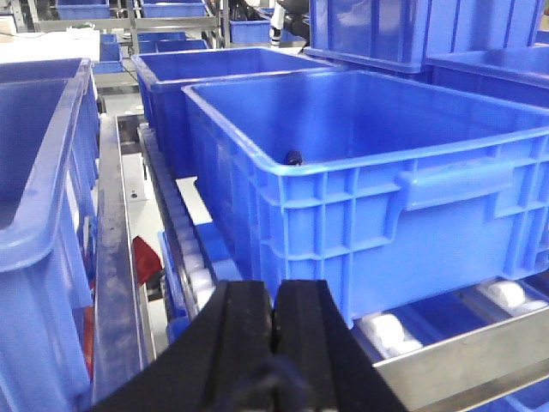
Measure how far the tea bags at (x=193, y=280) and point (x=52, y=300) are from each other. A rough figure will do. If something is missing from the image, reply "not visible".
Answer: not visible
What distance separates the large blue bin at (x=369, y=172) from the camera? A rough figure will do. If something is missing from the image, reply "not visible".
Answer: 32 centimeters or so.
